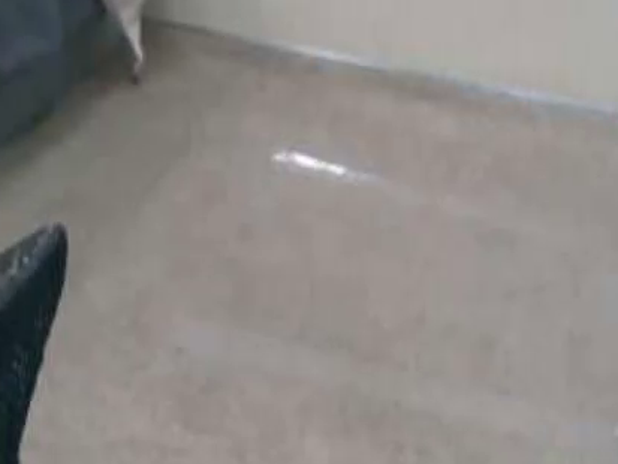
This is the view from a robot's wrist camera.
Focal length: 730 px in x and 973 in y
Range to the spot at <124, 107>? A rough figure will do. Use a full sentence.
Seen from the camera, the spot at <124, 107> lies at a depth of 1.19 metres.

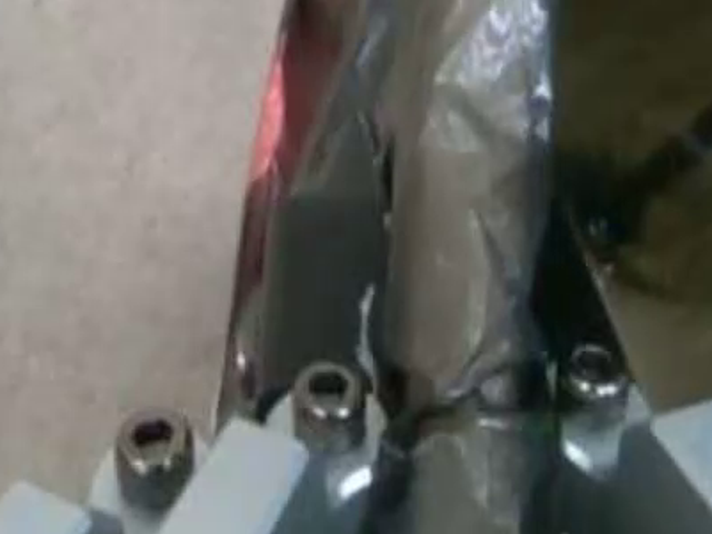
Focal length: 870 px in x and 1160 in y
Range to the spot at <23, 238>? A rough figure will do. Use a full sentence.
Seen from the camera, the spot at <23, 238> lies at a depth of 0.44 metres.

